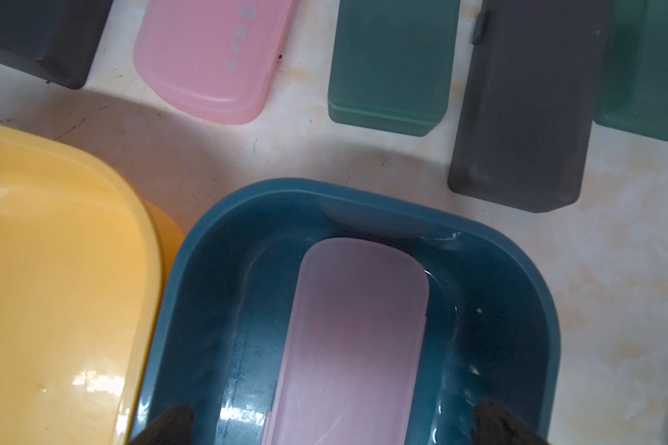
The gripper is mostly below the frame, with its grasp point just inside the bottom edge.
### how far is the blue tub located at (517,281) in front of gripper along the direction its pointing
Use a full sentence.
The axial distance from the jaws to the blue tub located at (517,281) is 6.0 centimetres.

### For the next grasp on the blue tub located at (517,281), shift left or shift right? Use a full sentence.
Measured against the claw, the blue tub located at (517,281) lies right.

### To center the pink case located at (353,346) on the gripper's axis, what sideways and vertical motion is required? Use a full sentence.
To line the gripper up with the pink case located at (353,346) in its own frame, it should move 0.9 centimetres right and 3.1 centimetres down.

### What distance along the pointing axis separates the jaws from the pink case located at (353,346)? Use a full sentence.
The approach-axis offset between the TCP and the pink case located at (353,346) is 7.1 centimetres.

